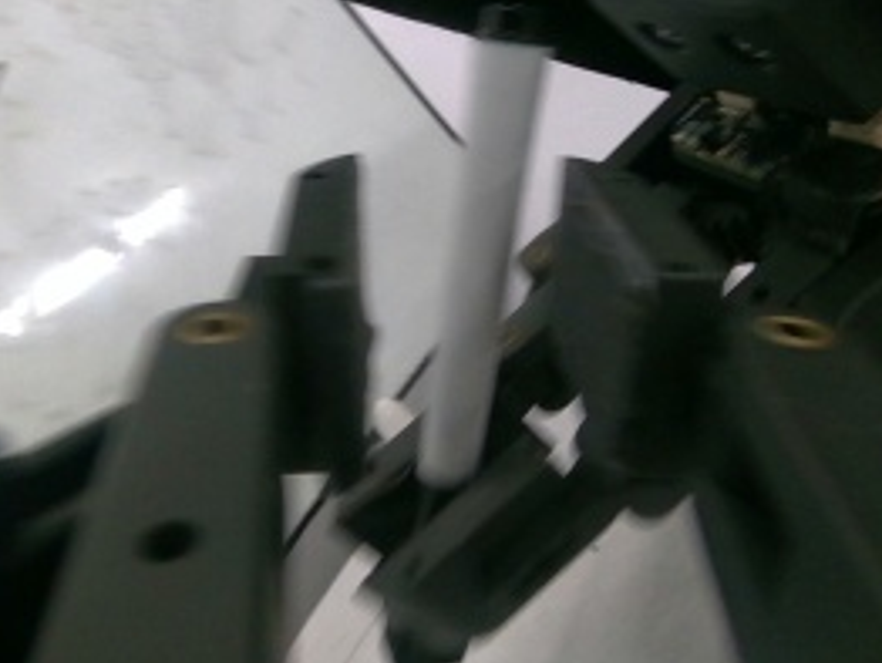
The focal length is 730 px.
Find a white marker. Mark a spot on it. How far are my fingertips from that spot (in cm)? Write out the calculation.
Where the fingertips would meet: pixel (446, 258), depth ≈ 10.8 cm
White marker: pixel (483, 270), depth ≈ 10.8 cm
Forward = object depth − fingertip depth = 10.8 − 10.8 = 0.0 cm
Right of the fingertips ≈ 0.5 cm
Down from the fingertips ≈ 0.2 cm
Total distance = √(forward² + right² + down²) = √(0.0² + 0.5² + 0.2²) = 0.5 cm
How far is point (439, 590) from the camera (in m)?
0.12
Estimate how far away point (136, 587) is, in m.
0.05
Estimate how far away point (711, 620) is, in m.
0.22
